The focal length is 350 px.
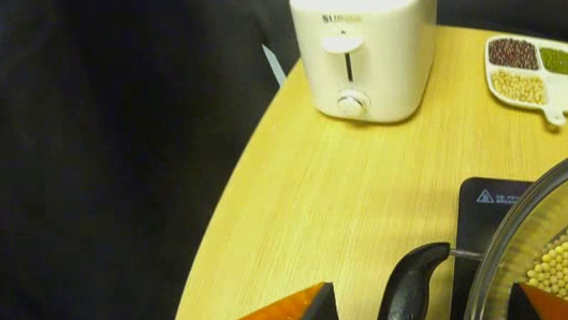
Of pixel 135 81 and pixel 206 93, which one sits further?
pixel 206 93

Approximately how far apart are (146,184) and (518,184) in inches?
20.12

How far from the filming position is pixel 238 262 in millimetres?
305

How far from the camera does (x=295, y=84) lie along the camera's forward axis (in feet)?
1.448

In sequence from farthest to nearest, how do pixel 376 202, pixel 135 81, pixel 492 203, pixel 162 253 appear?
1. pixel 162 253
2. pixel 135 81
3. pixel 376 202
4. pixel 492 203

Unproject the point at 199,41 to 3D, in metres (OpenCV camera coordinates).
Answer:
(-0.162, -0.220, 0.557)

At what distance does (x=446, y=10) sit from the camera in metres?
0.427

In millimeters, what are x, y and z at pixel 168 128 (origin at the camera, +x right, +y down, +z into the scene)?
(-198, -55, 553)

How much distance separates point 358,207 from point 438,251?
0.149 m

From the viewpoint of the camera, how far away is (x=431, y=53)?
36.1 cm

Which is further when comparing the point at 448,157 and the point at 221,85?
the point at 221,85

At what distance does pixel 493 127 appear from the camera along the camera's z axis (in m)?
0.311

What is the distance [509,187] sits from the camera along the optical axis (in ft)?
0.745

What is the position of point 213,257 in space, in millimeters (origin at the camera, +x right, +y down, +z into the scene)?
(-74, 101, 316)

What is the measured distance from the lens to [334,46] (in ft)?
0.959

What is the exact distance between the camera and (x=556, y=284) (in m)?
0.163

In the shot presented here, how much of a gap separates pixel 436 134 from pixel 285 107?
0.604ft

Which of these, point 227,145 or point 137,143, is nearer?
point 137,143

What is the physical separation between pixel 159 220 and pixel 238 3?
444 millimetres

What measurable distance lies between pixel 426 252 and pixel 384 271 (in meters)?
0.116

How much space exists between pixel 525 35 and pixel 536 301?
0.482 meters

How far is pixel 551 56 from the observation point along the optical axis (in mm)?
333

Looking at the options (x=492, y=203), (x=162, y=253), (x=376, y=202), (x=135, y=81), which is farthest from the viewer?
(x=162, y=253)
